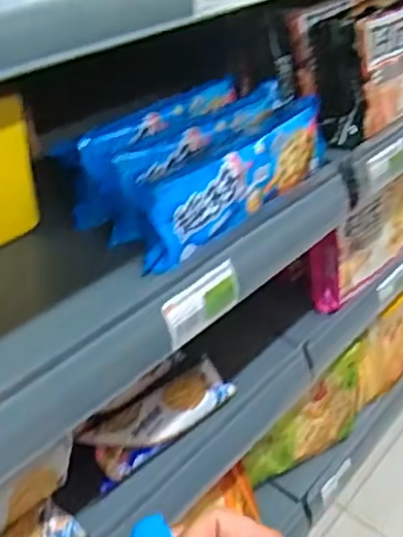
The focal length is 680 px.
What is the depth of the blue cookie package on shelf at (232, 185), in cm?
56.9
